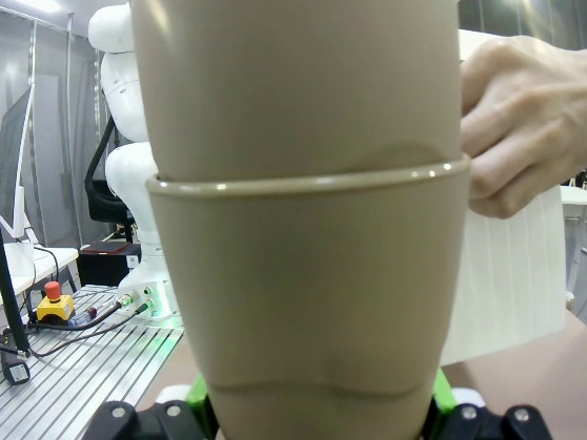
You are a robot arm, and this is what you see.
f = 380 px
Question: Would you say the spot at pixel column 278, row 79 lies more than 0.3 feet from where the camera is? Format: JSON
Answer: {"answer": false}

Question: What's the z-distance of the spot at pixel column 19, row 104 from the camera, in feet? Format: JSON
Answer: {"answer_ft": 2.6}

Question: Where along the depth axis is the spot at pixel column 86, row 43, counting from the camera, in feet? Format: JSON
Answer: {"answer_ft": 11.2}

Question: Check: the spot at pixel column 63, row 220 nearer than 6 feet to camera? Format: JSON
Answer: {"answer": false}

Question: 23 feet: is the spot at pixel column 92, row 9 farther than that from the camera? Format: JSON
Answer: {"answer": false}

